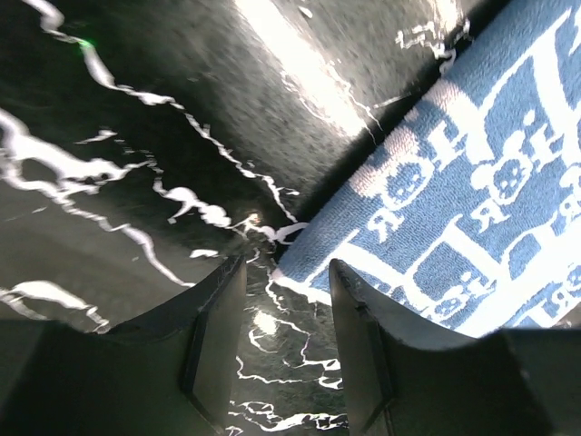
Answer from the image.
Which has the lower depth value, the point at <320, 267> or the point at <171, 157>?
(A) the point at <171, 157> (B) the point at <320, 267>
(A)
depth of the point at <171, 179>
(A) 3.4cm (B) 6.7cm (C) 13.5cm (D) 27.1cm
(C)
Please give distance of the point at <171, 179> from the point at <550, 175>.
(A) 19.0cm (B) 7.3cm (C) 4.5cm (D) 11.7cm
(A)
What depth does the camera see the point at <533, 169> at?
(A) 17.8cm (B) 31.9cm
(A)
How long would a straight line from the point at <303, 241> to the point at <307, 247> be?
0.3cm
